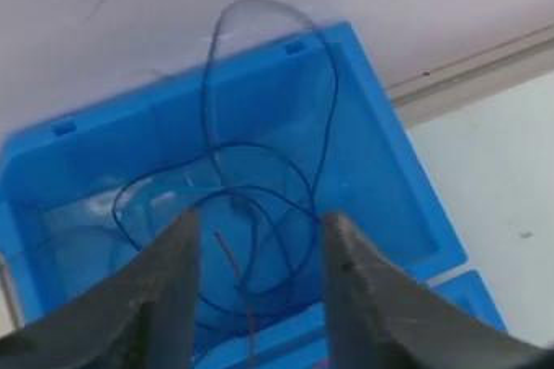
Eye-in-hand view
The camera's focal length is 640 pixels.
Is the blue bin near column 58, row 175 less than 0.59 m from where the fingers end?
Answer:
yes
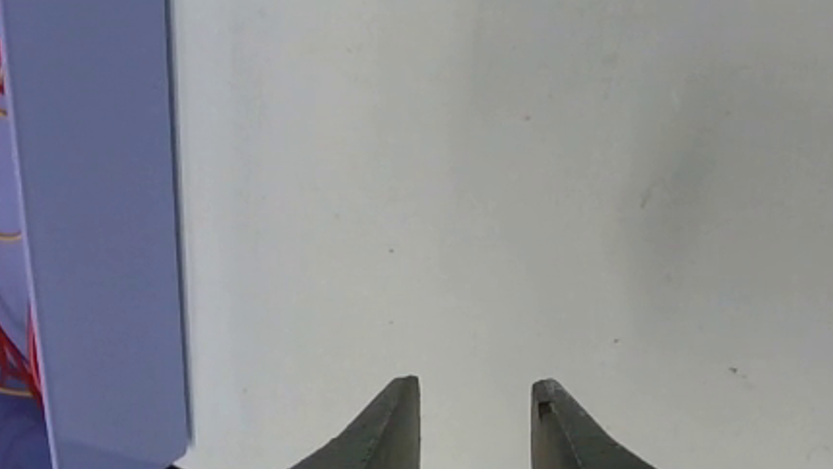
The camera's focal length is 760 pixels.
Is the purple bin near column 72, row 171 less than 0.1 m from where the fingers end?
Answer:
no
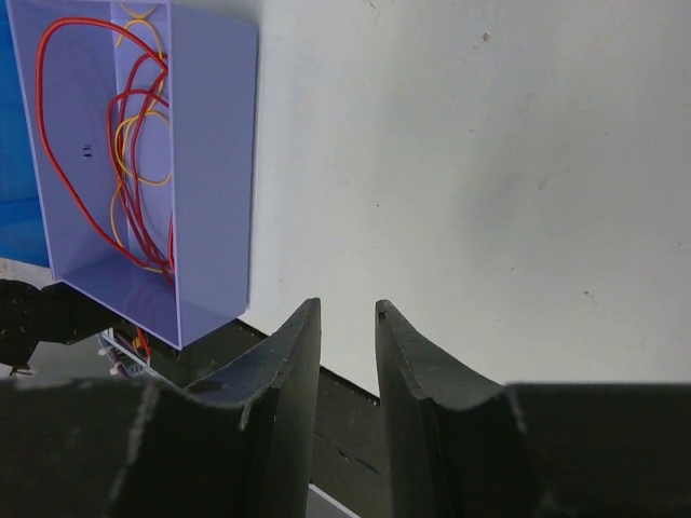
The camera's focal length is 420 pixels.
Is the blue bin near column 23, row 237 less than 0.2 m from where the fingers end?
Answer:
no
